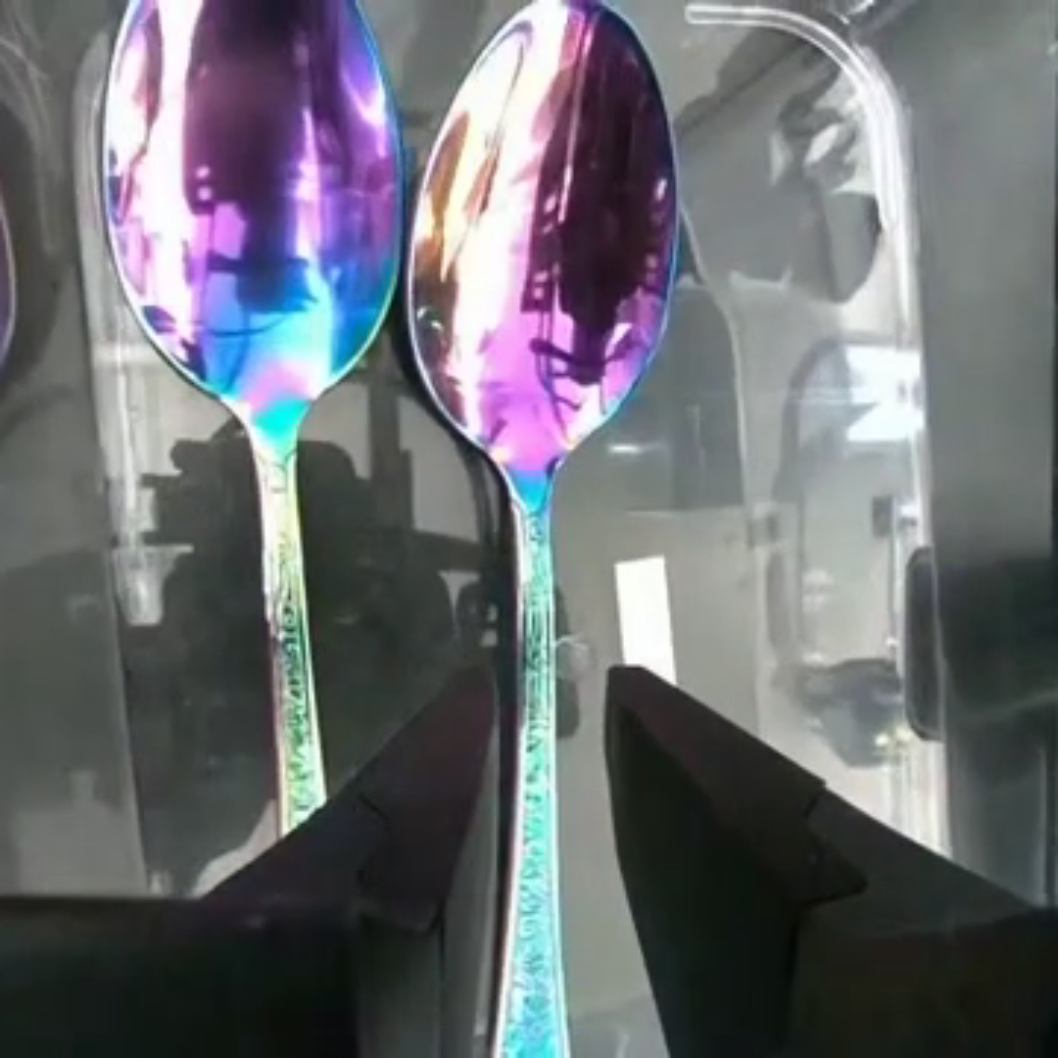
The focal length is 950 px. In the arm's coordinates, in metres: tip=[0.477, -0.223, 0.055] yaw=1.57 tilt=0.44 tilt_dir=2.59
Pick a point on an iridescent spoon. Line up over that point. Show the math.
Iridescent spoon: at (251, 119)
Where the gripper would land: (443, 657)
Gap right in the image ≈ -0.033 m
Gap up in the image ≈ 0.076 m
Image right, in the arm's axes = (cos(yaw), sin(yaw)) = (cos(1.57), sin(1.57)) = (0.001, 1.000)
Image up, in the arm's axes = (-sin(yaw), cos(yaw)) = (-1.000, 0.001)
Move = gap right × image right + gap up × image up = -0.033 × (0.001, 1.000) + 0.076 × (-1.000, 0.001) = (-0.076, -0.033) m
New position = tip + move = (0.477, -0.223) + (-0.076, -0.033) = (0.401, -0.256) m
Length of the move = √((-0.076)² + (-0.033)²) = 0.083 m
Lined up already (within 0.02 m)? 0.083 ≥ 0.02, so no
